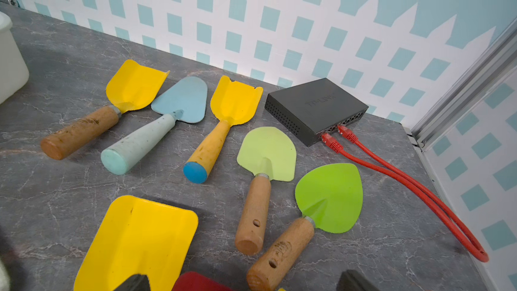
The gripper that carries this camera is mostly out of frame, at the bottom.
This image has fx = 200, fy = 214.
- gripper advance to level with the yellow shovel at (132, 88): 25.3 centimetres
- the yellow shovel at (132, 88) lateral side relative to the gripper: left
